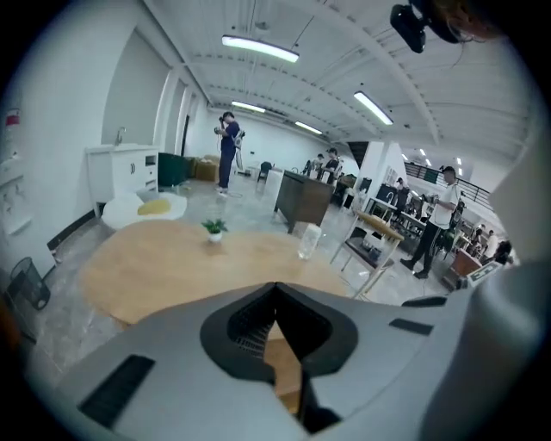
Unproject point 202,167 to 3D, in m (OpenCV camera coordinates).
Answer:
(-1.950, -1.429, 3.129)

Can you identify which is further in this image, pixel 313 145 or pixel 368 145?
pixel 313 145

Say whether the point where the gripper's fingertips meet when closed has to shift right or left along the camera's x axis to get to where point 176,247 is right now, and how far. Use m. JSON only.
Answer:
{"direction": "left", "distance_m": 0.388}

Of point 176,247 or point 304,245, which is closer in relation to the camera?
point 176,247

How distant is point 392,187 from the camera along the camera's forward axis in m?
3.009

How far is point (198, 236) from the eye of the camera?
52.6 cm

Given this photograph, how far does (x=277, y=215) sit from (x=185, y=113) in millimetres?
3838

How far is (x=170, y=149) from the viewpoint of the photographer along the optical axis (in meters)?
2.698

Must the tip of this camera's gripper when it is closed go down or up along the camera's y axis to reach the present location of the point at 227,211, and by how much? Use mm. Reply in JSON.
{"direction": "up", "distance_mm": 184}

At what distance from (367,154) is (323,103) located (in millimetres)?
2454

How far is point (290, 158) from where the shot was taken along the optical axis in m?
5.003

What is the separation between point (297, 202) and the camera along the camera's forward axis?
159.1 cm

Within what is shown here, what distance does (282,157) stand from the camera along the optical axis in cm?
491.2

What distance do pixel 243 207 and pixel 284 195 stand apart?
0.745m

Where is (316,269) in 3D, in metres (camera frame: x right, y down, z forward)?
(0.182, 0.215, 0.533)

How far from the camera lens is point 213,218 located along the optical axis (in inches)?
63.00

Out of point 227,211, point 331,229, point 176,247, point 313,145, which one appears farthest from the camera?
point 313,145

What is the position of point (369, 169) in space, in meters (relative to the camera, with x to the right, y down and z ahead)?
(3.458, -1.852, 3.934)

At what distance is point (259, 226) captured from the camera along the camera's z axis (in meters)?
1.738

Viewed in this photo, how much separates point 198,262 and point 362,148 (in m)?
6.256

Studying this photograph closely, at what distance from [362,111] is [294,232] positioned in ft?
12.399

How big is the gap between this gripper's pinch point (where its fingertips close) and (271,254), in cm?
45.7

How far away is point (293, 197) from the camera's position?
1.720 m

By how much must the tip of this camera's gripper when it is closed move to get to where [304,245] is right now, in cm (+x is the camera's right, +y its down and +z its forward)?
(12.4, 6.2, 45.3)

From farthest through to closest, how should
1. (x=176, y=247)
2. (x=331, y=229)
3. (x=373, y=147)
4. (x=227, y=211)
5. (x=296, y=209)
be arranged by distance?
(x=373, y=147)
(x=331, y=229)
(x=227, y=211)
(x=296, y=209)
(x=176, y=247)

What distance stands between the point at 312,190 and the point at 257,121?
4.492 meters

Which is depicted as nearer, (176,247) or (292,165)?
(176,247)
